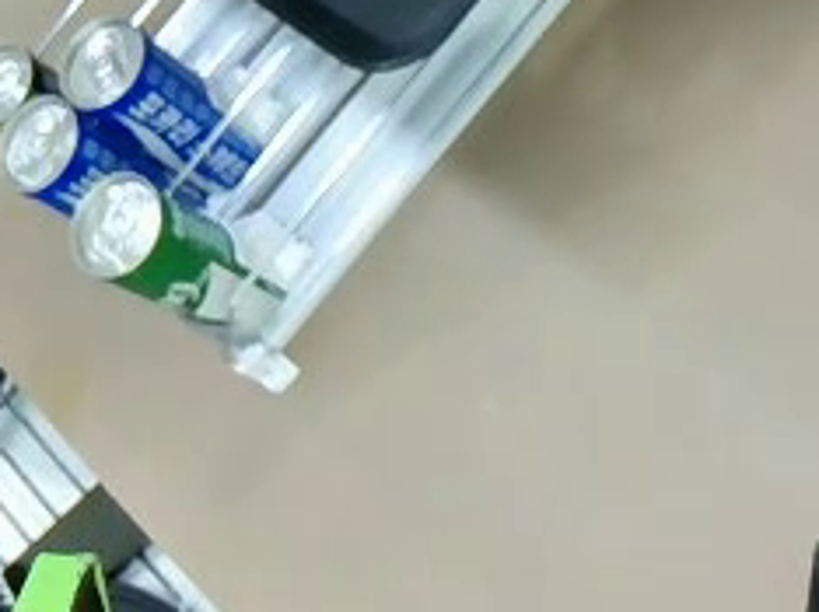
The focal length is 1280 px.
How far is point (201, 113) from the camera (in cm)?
66.7
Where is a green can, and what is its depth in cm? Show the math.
Pixel: (148, 246)
Endpoints: (140, 296), (179, 206)
Size in the image = √((179 − 140)² + (296 − 206)²) = 98 px
Actual size ≈ 4.7 cm
Distance from the camera = focal length × actual size ÷ size in the image = 1280 × 4.7 ÷ 98 = 61.4 cm
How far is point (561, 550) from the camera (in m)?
0.612
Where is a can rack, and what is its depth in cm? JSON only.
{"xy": [351, 141], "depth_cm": 72.0}
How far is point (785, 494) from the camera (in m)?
0.586
